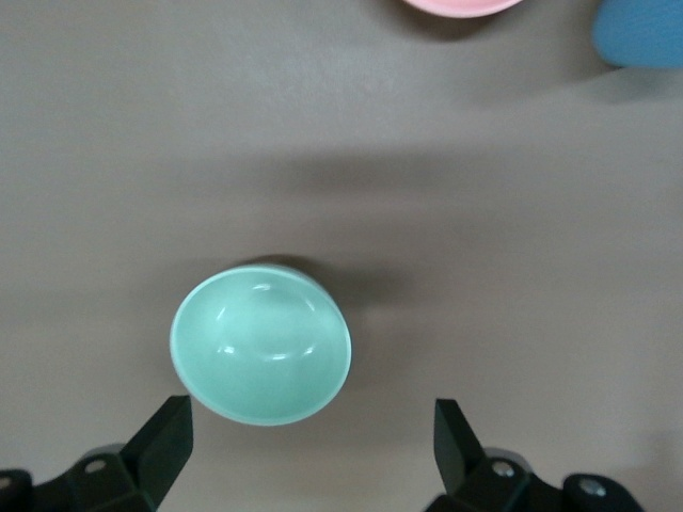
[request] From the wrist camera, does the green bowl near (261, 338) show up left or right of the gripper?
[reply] left
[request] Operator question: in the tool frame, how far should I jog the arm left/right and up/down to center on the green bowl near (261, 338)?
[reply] left: 0.059 meters, then down: 0.033 meters
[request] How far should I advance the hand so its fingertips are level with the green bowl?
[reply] approx. 0.192 meters
